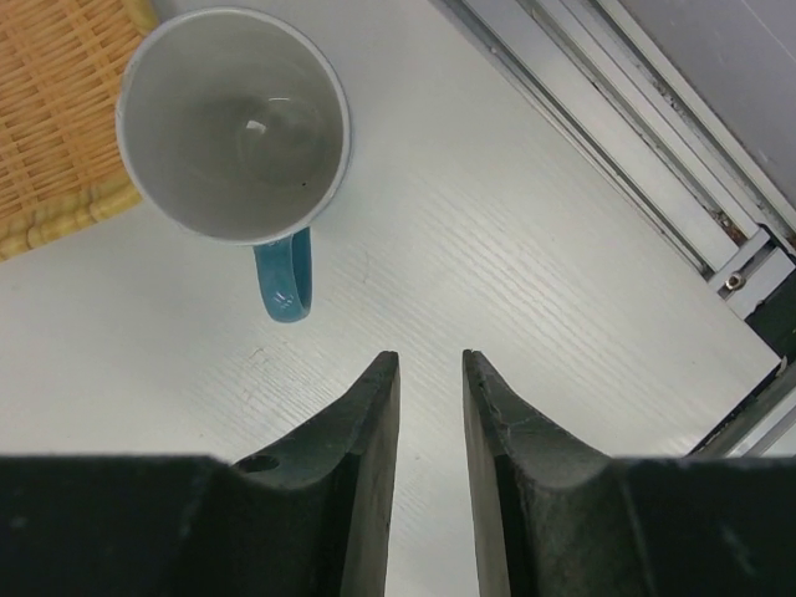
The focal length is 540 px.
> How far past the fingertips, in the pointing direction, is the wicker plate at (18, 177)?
Around 0.136 m.
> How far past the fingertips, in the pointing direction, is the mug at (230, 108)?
Around 0.159 m.
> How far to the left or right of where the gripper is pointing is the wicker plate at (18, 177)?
0.209 m left.
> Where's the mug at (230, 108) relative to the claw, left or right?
Left.
